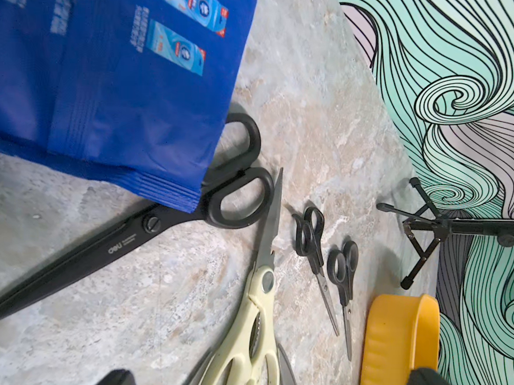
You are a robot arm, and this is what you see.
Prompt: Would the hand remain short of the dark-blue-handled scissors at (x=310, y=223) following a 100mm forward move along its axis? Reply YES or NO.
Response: YES

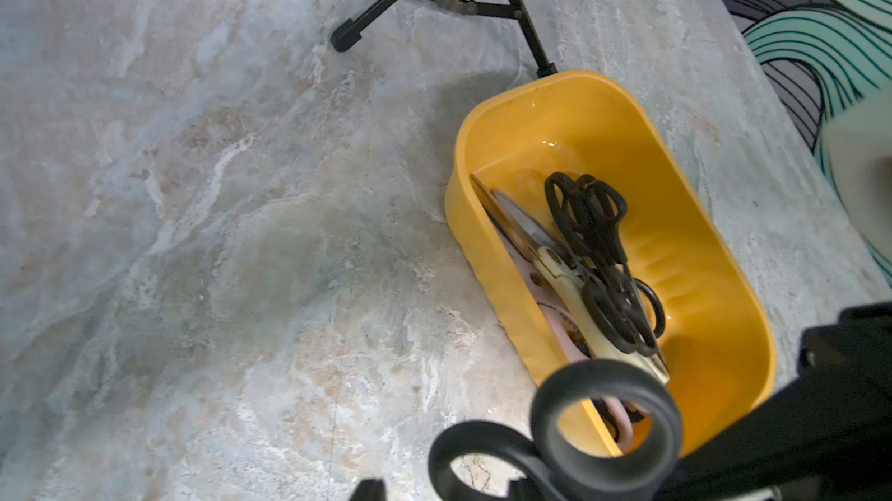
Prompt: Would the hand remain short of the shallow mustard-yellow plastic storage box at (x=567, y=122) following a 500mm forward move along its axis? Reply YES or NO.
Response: NO

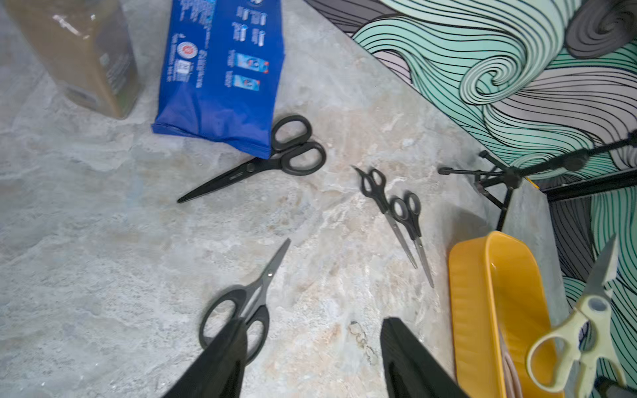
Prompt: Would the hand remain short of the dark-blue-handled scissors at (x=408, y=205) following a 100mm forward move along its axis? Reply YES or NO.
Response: YES

